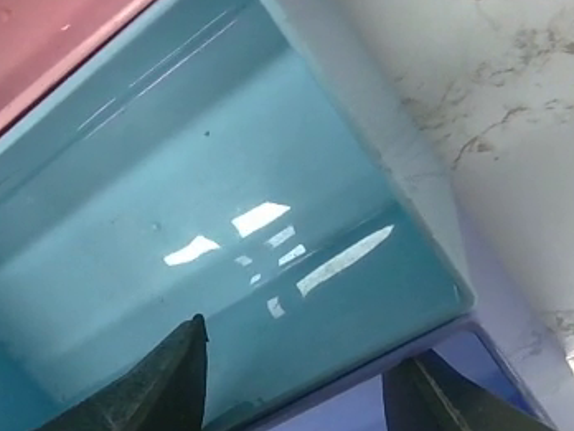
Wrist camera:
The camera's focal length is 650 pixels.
| 3D distance between point (340, 365) and point (480, 172) | 3.1 inches |
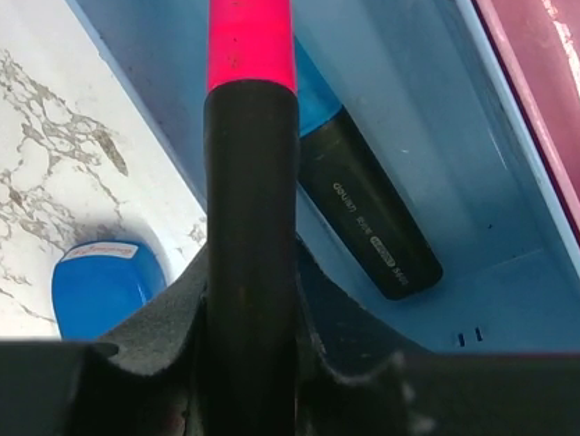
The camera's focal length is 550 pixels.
| 3D distance between point (168, 237) and point (273, 408) | 5.6 inches |
